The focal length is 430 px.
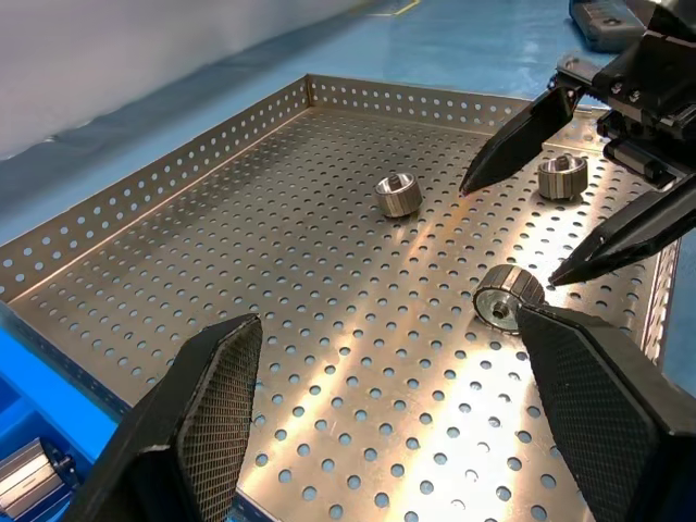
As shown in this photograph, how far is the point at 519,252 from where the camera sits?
11.26 inches

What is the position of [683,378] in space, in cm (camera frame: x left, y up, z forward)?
(-16.5, -5.7, 20.6)

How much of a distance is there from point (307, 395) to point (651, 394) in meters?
0.179

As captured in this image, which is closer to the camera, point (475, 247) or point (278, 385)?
point (278, 385)

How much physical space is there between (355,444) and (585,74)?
21.4cm

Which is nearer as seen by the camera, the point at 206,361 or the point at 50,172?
the point at 206,361

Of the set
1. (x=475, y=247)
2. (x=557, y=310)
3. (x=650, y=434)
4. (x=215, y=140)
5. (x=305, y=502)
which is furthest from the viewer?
(x=215, y=140)

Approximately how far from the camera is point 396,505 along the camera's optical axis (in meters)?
0.180

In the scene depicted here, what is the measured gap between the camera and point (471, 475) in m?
0.187

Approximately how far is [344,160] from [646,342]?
27.6cm

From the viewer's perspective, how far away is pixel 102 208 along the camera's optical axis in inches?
13.87

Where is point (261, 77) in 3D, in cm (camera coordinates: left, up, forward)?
(12.7, 27.3, 63.0)

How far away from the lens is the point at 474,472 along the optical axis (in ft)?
0.616

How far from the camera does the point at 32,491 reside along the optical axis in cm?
17.9

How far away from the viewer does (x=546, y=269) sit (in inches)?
10.74

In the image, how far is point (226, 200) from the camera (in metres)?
0.369

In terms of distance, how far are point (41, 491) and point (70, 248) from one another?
20.5 cm

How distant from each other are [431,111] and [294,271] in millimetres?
248

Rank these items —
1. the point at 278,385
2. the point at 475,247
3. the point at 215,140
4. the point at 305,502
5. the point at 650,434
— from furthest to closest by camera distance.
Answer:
the point at 215,140 → the point at 475,247 → the point at 278,385 → the point at 305,502 → the point at 650,434

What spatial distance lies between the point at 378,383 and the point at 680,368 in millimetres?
151

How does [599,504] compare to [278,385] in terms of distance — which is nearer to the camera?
[599,504]

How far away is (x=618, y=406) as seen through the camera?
66 mm

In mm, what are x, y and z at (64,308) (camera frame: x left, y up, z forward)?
(195, -32, 292)
